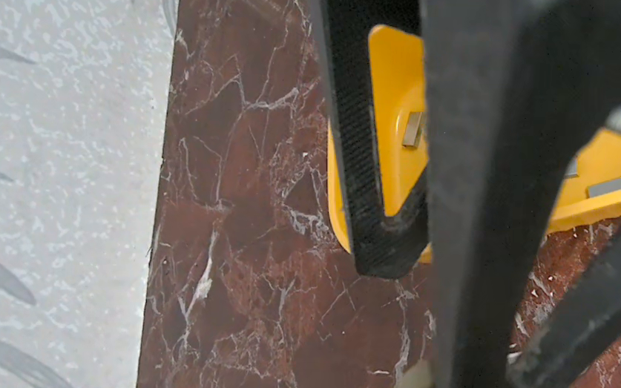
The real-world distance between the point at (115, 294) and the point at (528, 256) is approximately 63 cm.
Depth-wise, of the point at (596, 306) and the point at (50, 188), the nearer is the point at (596, 306).
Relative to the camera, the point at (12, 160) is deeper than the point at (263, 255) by 12 cm.
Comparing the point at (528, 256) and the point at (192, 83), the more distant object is the point at (192, 83).
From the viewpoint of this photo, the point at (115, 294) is 63 cm away.
